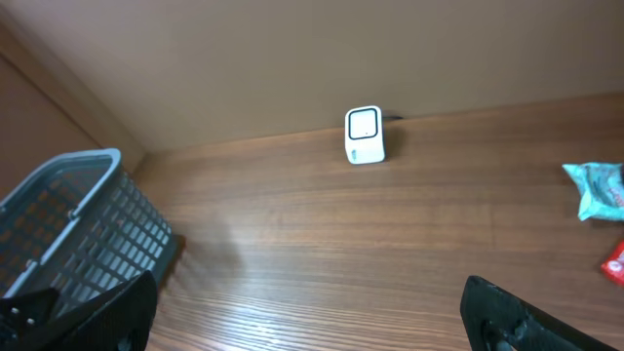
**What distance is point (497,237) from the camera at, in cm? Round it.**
56 centimeters.

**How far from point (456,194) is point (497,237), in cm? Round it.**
12 centimeters.

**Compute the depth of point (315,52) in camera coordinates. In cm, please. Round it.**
76 centimeters.

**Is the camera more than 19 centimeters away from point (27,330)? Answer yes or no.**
Yes.

